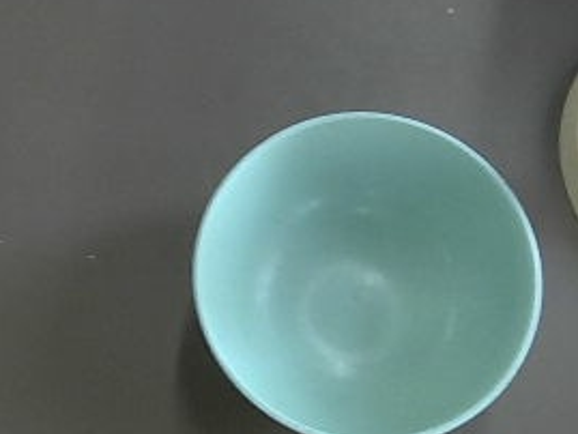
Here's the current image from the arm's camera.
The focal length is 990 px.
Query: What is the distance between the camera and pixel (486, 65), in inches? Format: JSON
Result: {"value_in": 18.8}
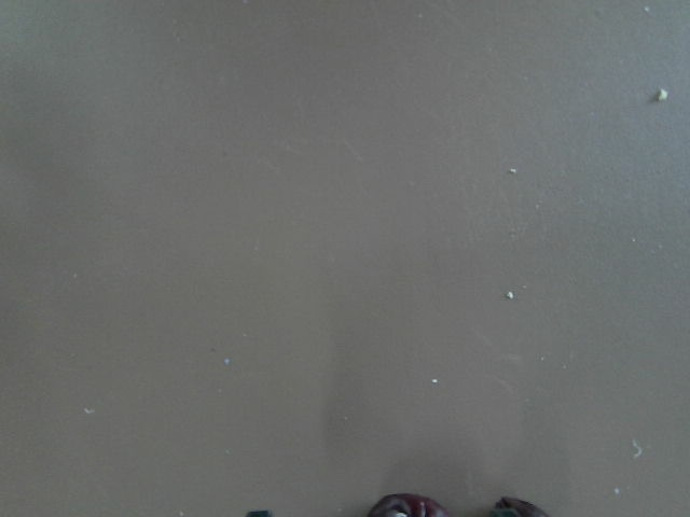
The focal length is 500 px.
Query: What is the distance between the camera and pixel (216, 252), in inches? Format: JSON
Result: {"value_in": 7.2}
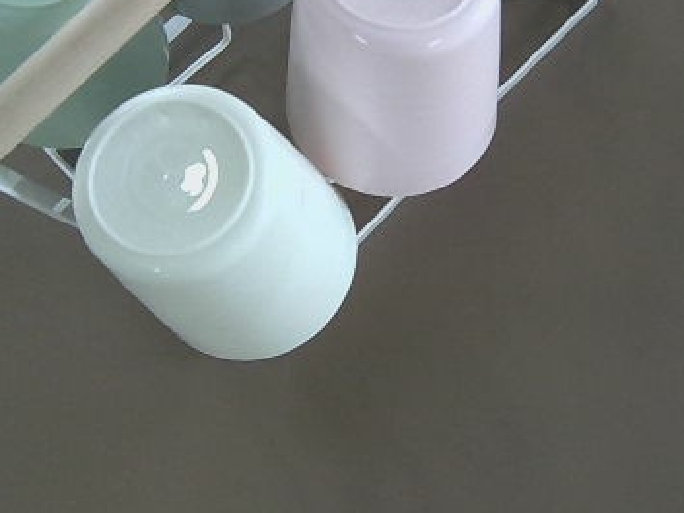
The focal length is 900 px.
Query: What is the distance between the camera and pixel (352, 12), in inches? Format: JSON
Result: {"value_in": 9.5}
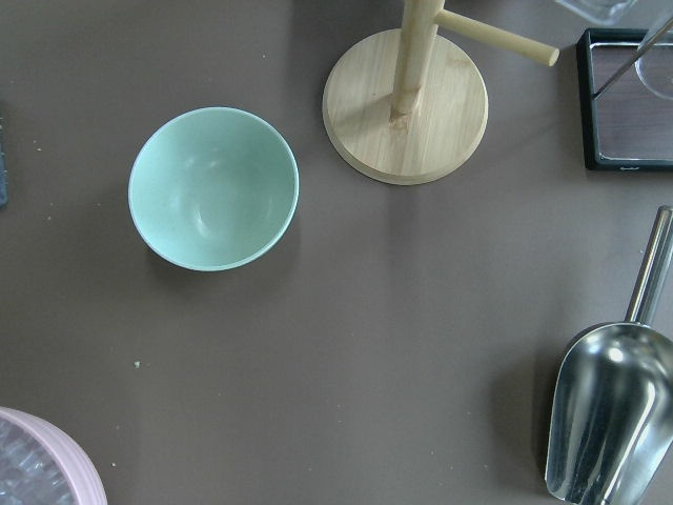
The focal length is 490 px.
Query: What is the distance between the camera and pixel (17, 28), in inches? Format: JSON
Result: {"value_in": 18.9}
